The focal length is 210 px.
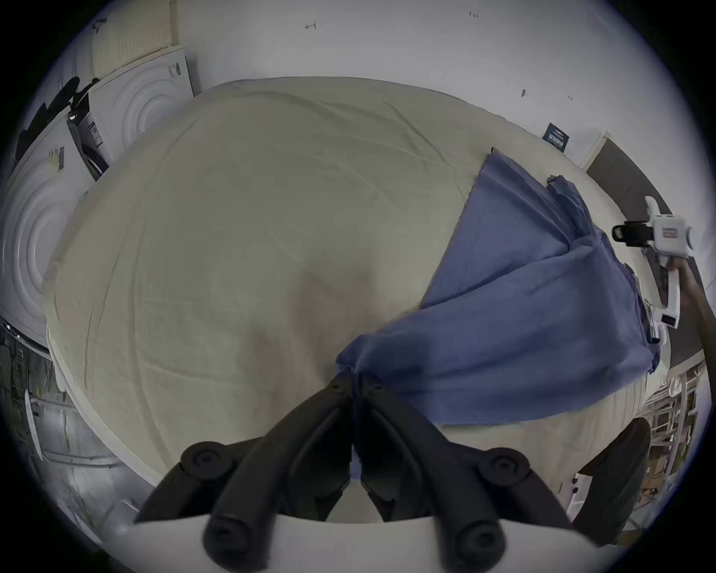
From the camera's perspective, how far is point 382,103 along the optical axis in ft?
1.092

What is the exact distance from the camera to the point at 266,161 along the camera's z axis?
0.638 feet

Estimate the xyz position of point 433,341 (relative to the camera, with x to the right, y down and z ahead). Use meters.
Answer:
(0.050, 0.036, 0.132)

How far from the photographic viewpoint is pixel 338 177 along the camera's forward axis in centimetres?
18.7

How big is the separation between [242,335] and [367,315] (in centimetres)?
8.0

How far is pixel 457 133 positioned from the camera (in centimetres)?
29.6

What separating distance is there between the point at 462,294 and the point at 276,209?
165 millimetres

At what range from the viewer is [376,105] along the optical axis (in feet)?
1.053

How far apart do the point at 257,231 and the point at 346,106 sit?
33.0cm

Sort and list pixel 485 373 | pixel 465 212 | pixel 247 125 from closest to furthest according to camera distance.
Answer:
pixel 485 373 → pixel 465 212 → pixel 247 125

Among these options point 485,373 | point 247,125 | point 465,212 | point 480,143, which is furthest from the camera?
point 480,143

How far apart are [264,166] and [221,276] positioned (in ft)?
0.449

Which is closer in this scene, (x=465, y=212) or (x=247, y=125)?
(x=465, y=212)

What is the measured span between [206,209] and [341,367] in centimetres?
18.5

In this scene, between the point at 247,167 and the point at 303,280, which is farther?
the point at 247,167

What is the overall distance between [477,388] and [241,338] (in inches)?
6.69

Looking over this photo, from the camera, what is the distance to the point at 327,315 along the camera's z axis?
0.425 feet

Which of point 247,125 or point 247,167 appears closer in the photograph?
point 247,167

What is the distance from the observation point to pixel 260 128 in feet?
0.781

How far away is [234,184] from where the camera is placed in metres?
0.175

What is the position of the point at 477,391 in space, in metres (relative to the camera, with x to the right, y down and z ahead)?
(0.090, 0.079, 0.131)

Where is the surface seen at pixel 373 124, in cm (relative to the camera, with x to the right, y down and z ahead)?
(2.3, -24.9, 26.0)

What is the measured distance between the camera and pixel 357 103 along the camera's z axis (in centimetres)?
31.3
